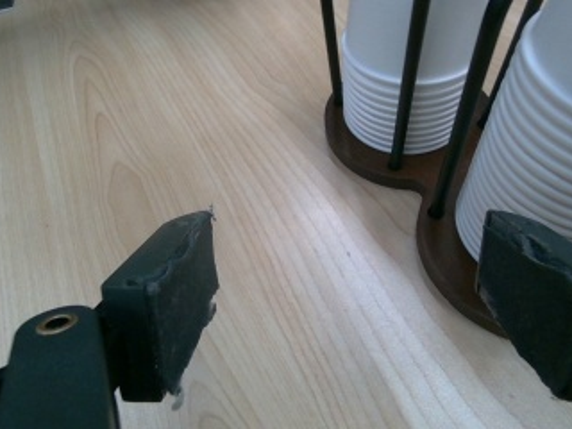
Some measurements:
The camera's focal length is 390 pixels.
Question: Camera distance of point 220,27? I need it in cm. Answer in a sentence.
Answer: Relative to the camera, point 220,27 sits at a depth of 34.8 cm.

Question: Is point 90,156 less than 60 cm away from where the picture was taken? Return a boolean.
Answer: True

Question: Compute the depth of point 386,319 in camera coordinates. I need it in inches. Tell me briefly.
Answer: The range from the camera to point 386,319 is 7.2 in.

